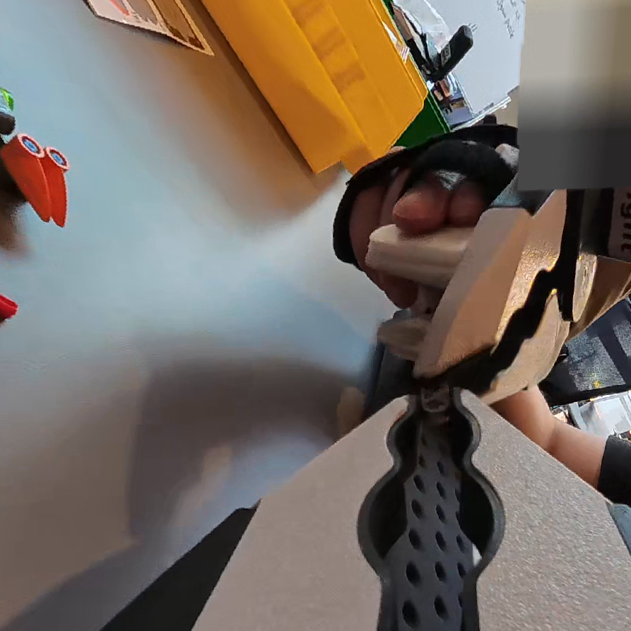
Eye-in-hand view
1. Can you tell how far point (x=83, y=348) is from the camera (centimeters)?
I'd say 18.6cm.
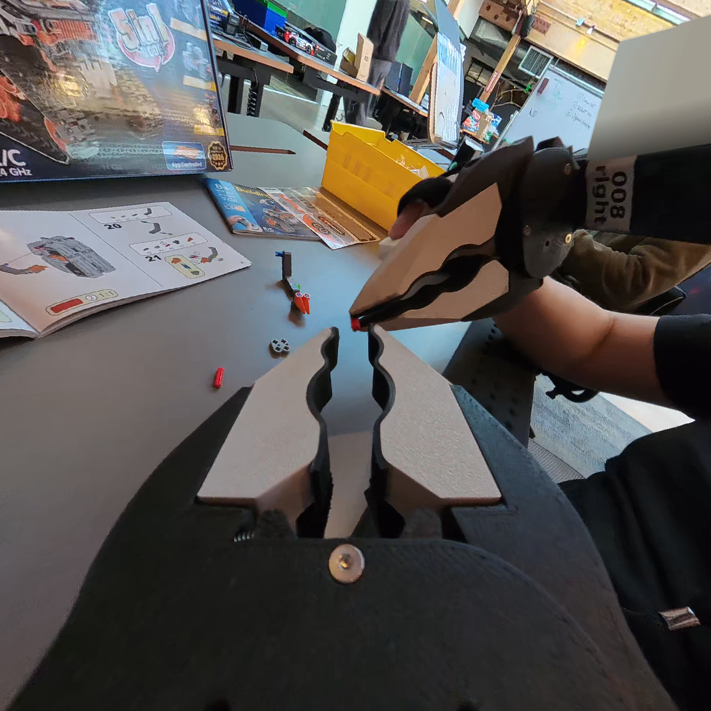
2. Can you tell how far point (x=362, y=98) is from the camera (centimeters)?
I'd say 270.1cm.
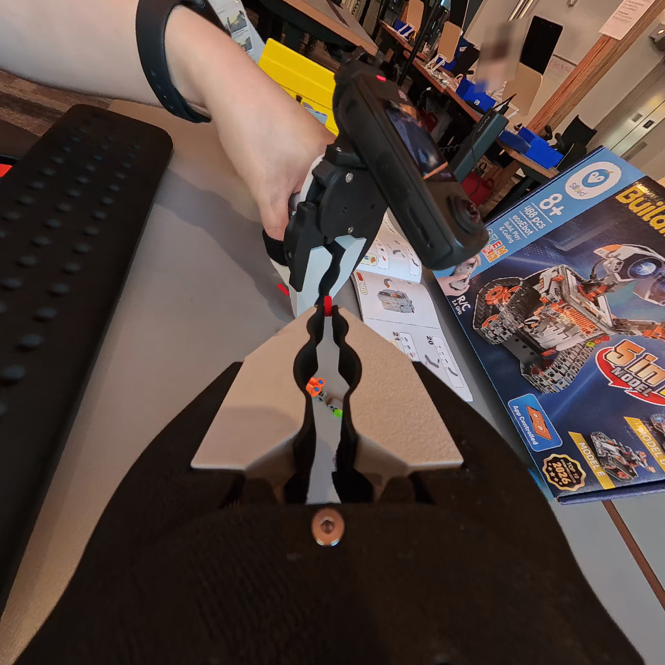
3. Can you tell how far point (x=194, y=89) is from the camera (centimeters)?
I'd say 18.9cm.
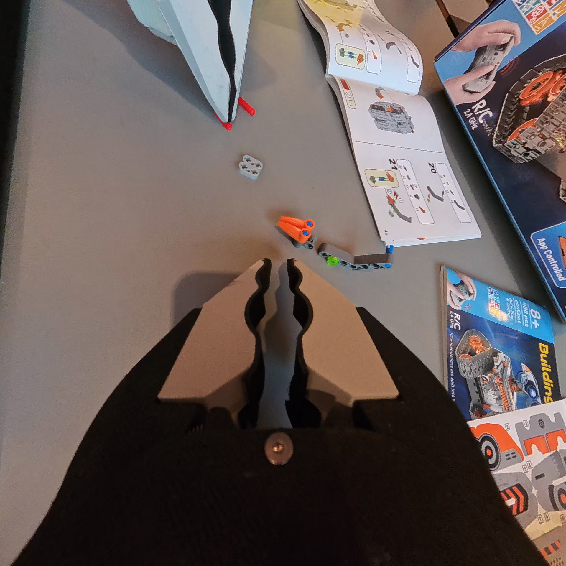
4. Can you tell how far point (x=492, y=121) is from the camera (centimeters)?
I'd say 23.5cm.
